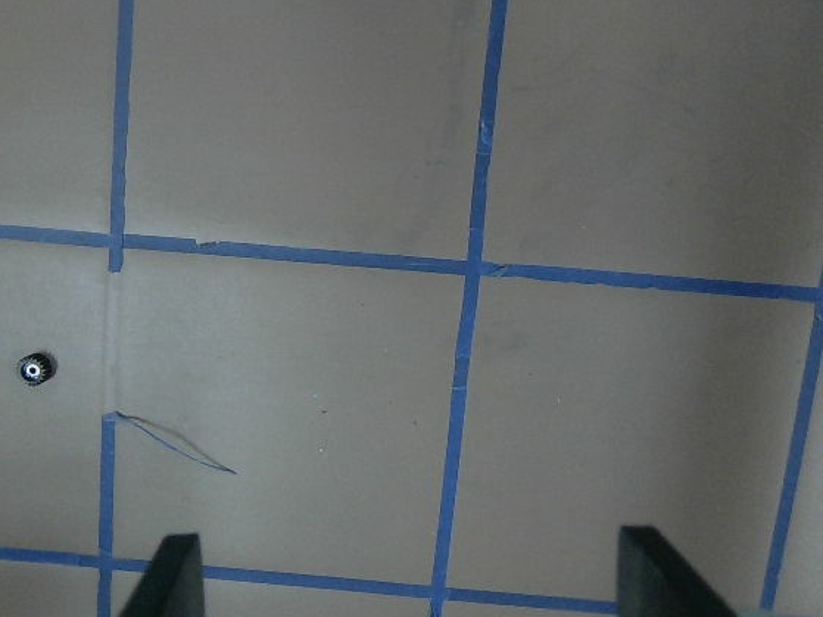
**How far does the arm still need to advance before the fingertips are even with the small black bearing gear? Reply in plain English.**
31.8 cm ahead.

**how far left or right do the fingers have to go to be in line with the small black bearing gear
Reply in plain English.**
23.7 cm left.

